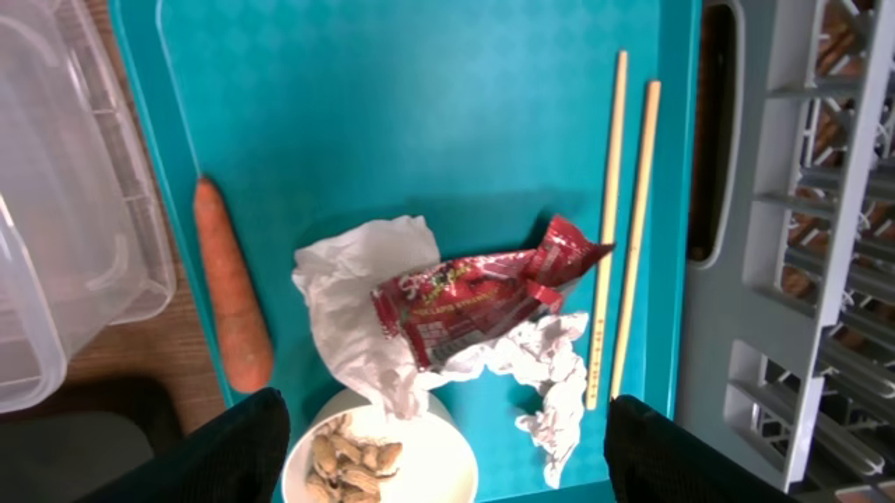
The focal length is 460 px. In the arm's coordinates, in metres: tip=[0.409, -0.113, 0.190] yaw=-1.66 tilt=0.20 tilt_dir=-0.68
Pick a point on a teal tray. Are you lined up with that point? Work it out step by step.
Teal tray: at (358, 111)
Going straight down, the gripper lands at: (412, 223)
Gap right in the image ≈ -0.029 m
Gap up in the image ≈ 0.063 m
Image right, in the arm's axes = (cos(yaw), sin(yaw)) = (cos(-1.66), sin(-1.66)) = (-0.089, -0.996)
Image up, in the arm's axes = (-sin(yaw), cos(yaw)) = (0.996, -0.089)
Move = gap right × image right + gap up × image up = -0.029 × (-0.089, -0.996) + 0.063 × (0.996, -0.089) = (0.065, 0.023) m
New position = tip + move = (0.409, -0.113) + (0.065, 0.023) = (0.474, -0.090) m
Distance to move = √(0.065² + 0.023²) = 0.069 m
Lined up (within 0.02 m)? 0.069 ≥ 0.02, so no
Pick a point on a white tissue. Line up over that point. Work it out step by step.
White tissue: at (383, 249)
Going straight down, the gripper lands at: (412, 223)
Gap right in the image ≈ -0.017 m
Gap up in the image ≈ -0.016 m
Image right, in the arm's axes = (cos(yaw), sin(yaw)) = (cos(-1.66), sin(-1.66)) = (-0.089, -0.996)
Image up, in the arm's axes = (-sin(yaw), cos(yaw)) = (0.996, -0.089)
Move = gap right × image right + gap up × image up = -0.017 × (-0.089, -0.996) + (-0.016) × (0.996, -0.089) = (-0.014, 0.018) m
New position = tip + move = (0.409, -0.113) + (-0.014, 0.018) = (0.395, -0.095) m
Distance to move = √((-0.014)² + 0.018²) = 0.023 m
Lined up before the move (within 0.02 m)? 0.023 ≥ 0.02, so no
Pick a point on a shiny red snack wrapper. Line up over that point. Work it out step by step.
Shiny red snack wrapper: at (452, 305)
Going straight down, the gripper lands at: (412, 223)
Gap right in the image ≈ 0.022 m
Gap up in the image ≈ -0.043 m
Image right, in the arm's axes = (cos(yaw), sin(yaw)) = (cos(-1.66), sin(-1.66)) = (-0.089, -0.996)
Image up, in the arm's axes = (-sin(yaw), cos(yaw)) = (0.996, -0.089)
Move = gap right × image right + gap up × image up = 0.022 × (-0.089, -0.996) + (-0.043) × (0.996, -0.089) = (-0.045, -0.018) m
New position = tip + move = (0.409, -0.113) + (-0.045, -0.018) = (0.364, -0.131) m
Distance to move = √((-0.045)² + (-0.018)²) = 0.048 m
Lined up before the move (within 0.02 m)? 0.048 ≥ 0.02, so no
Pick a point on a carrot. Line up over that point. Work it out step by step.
Carrot: at (244, 341)
Going straight down, the gripper lands at: (412, 223)
Gap right in the image ≈ -0.099 m
Gap up in the image ≈ -0.066 m
Image right, in the arm's axes = (cos(yaw), sin(yaw)) = (cos(-1.66), sin(-1.66)) = (-0.089, -0.996)
Image up, in the arm's axes = (-sin(yaw), cos(yaw)) = (0.996, -0.089)
Move = gap right × image right + gap up × image up = -0.099 × (-0.089, -0.996) + (-0.066) × (0.996, -0.089) = (-0.057, 0.104) m
New position = tip + move = (0.409, -0.113) + (-0.057, 0.104) = (0.352, -0.009) m
Distance to move = √((-0.057)² + 0.104²) = 0.119 m
Lined up before the move (within 0.02 m)? 0.119 ≥ 0.02, so no
